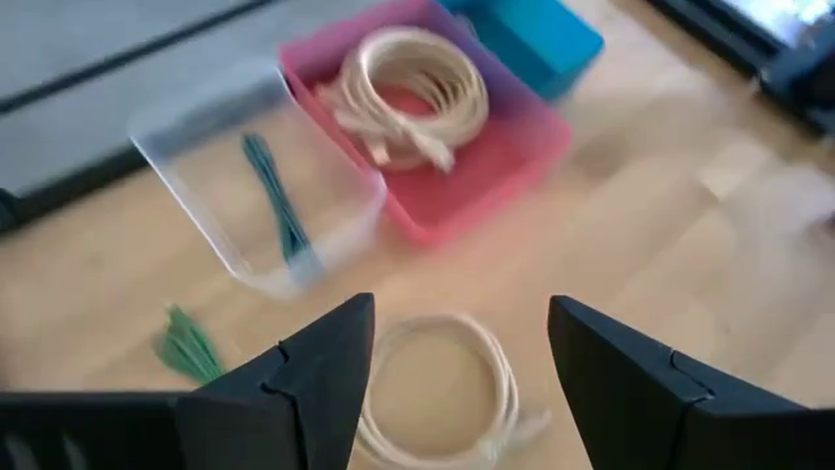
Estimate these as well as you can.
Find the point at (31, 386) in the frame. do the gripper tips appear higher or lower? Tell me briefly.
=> In the frame, the gripper tips appear higher than the point at (31, 386).
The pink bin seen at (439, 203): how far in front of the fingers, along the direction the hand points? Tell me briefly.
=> About 323 mm, forward only.
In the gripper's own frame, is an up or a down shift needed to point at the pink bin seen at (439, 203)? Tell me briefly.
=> The gripper should go down.
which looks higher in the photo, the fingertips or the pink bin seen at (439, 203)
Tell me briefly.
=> The pink bin seen at (439, 203) is higher in the photo.
